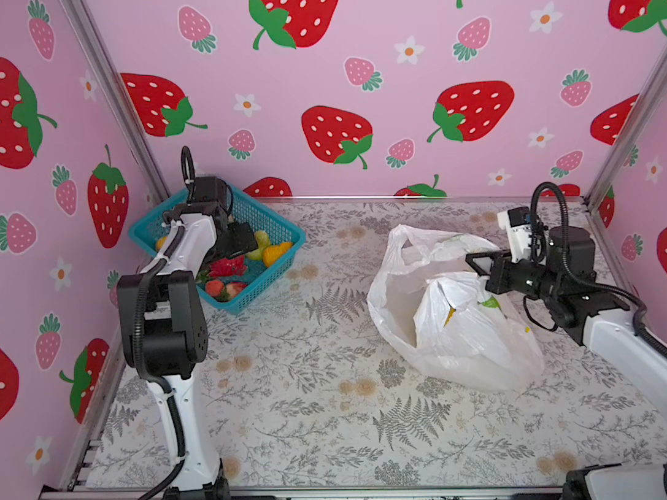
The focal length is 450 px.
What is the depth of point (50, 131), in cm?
80.1
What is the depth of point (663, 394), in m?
0.492
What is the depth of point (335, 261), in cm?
111.1
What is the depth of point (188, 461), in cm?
62.8
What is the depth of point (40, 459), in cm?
78.2
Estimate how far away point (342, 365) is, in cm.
93.8
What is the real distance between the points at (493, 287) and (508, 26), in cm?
55.4
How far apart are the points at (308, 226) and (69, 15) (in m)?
0.662
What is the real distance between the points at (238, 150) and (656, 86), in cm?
98.9
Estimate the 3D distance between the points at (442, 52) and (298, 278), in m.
0.605
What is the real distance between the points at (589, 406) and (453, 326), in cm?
39.2
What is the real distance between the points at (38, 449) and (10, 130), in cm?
54.1
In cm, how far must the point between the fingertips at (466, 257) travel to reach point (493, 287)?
10.7
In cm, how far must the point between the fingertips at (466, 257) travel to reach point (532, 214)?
15.8
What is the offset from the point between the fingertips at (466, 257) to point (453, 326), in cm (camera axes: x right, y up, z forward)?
-5.1, -10.7, -12.3
